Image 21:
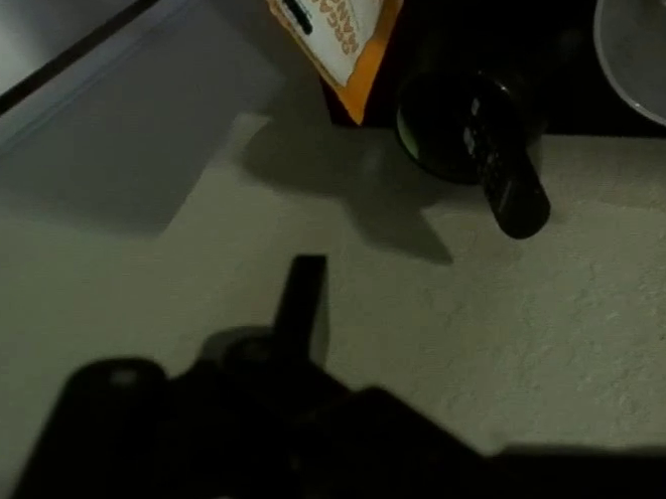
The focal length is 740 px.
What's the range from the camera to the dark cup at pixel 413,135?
around 0.482 m
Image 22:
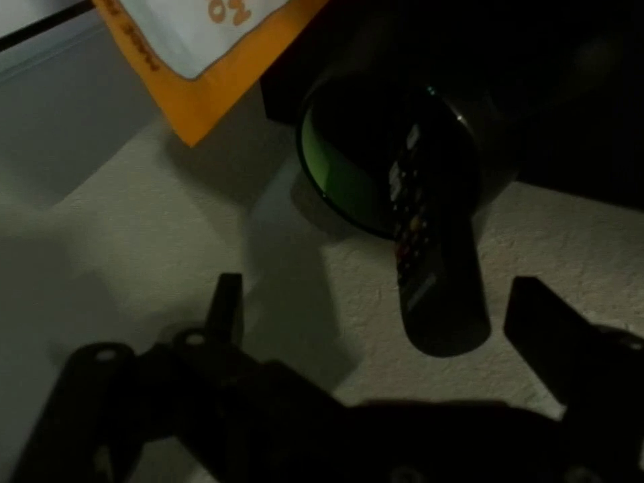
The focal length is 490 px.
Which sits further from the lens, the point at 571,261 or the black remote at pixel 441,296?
the point at 571,261
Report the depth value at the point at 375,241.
around 0.290 m
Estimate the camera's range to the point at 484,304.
around 0.173 m
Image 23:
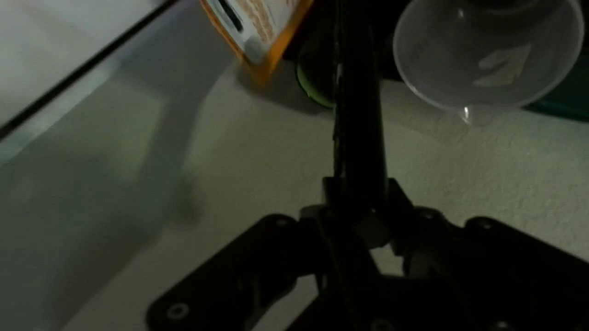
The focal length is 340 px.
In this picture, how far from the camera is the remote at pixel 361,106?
around 0.167 m
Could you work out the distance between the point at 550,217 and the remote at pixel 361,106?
around 0.279 m
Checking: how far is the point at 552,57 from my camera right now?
around 0.255 m
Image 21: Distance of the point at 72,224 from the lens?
around 0.627 m
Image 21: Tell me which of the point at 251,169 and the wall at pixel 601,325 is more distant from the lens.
the point at 251,169
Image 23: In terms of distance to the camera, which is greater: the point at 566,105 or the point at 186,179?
the point at 186,179
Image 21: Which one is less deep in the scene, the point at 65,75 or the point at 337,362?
the point at 337,362
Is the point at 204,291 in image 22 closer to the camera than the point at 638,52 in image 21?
yes
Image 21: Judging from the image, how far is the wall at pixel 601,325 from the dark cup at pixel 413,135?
around 0.170 m
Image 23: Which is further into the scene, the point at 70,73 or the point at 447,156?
the point at 70,73
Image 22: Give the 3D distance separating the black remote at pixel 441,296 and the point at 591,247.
around 0.144 m
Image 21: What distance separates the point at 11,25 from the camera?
around 0.871 m
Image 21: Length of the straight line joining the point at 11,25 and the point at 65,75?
around 0.093 m
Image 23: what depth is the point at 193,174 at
around 0.469 m
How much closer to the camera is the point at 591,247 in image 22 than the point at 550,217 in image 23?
0.052 m
